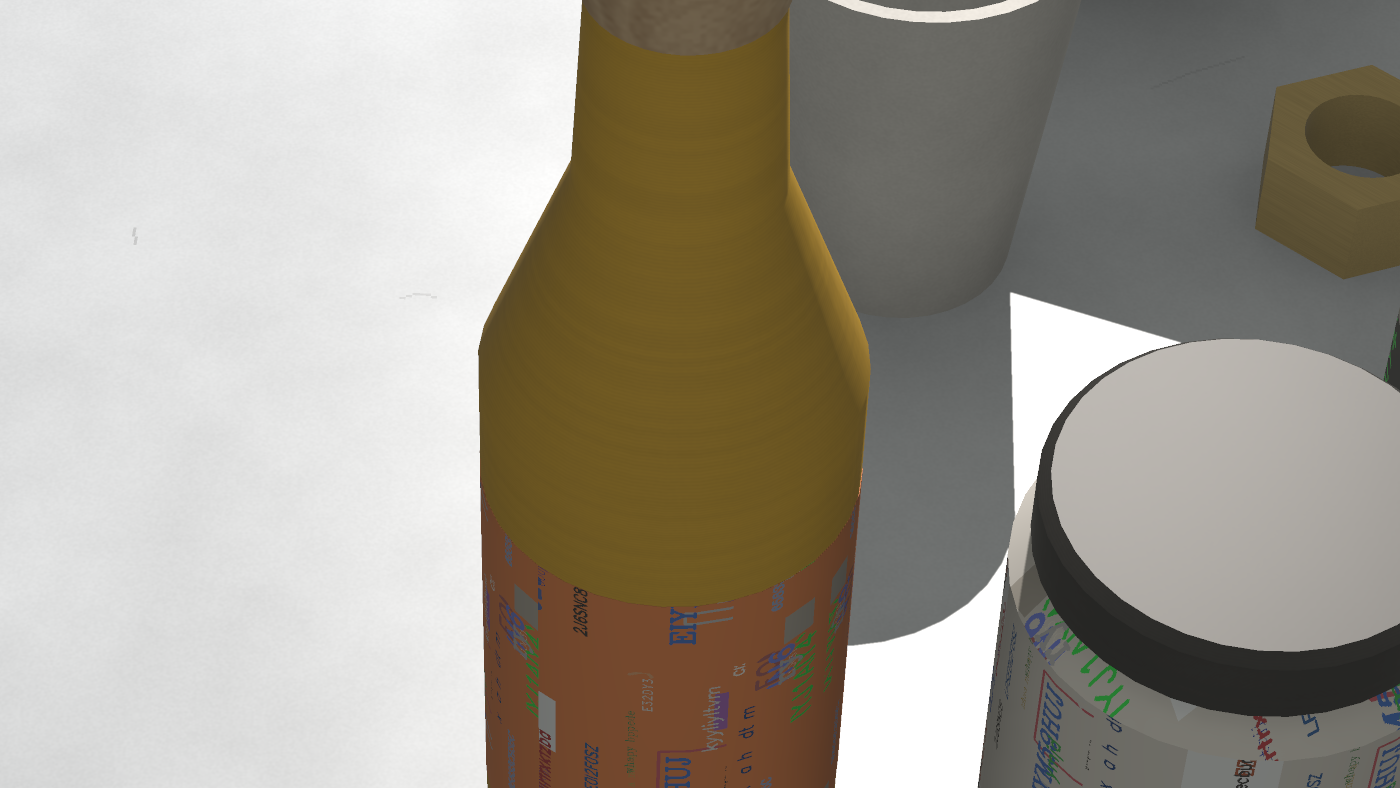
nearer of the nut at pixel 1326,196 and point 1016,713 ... point 1016,713
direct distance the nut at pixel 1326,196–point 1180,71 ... 6.5cm
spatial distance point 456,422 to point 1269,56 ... 20.6cm
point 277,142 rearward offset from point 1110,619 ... 24.2cm
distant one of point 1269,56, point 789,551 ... point 1269,56
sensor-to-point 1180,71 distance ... 85.1cm
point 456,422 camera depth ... 77.5cm
